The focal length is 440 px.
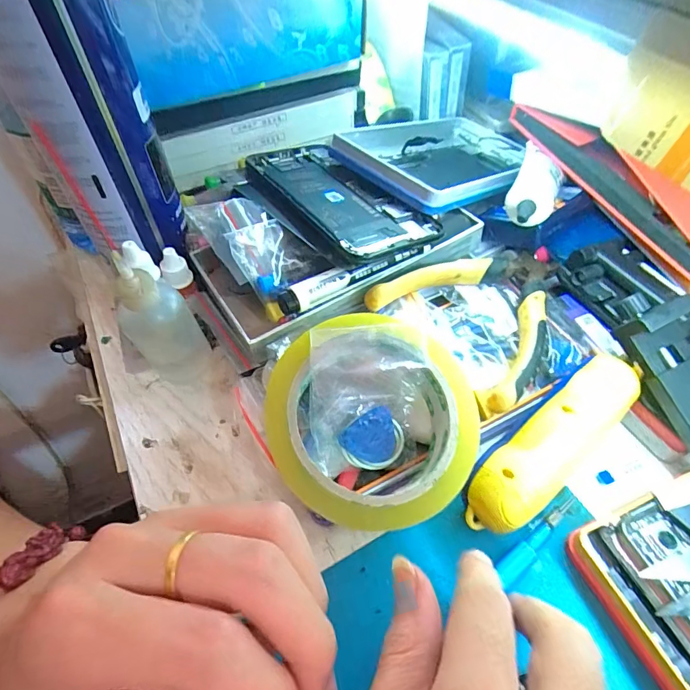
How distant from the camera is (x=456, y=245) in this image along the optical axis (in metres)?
0.295

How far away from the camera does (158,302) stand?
0.223 metres

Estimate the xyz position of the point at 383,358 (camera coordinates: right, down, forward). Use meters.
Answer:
(0.019, 0.007, 0.222)

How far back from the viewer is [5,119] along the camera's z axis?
0.246 meters

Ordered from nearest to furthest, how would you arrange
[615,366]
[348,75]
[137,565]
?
[137,565]
[615,366]
[348,75]

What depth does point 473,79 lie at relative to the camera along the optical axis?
0.399 metres

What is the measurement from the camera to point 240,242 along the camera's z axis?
25.4 centimetres

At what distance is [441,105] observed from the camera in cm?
40.8

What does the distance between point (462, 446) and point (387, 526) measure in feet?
0.166

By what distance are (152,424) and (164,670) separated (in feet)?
0.566

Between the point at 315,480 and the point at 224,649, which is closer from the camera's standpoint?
the point at 224,649

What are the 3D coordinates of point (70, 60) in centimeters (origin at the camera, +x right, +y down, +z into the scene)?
(-13.7, -14.2, 22.0)

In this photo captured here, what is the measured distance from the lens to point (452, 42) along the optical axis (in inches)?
14.40

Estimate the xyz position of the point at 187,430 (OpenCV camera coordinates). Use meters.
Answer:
(-0.094, 0.051, 0.263)

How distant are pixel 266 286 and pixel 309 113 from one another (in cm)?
20.4

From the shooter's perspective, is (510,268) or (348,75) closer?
(510,268)

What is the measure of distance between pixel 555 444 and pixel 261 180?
0.792 ft

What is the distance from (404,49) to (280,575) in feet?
1.406

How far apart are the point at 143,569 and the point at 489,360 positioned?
0.683 feet

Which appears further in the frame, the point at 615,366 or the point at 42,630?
the point at 615,366

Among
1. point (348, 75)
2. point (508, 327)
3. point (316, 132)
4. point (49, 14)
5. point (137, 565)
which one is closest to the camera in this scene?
point (137, 565)

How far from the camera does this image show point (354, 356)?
22.1 centimetres

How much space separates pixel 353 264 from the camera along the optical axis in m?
0.253
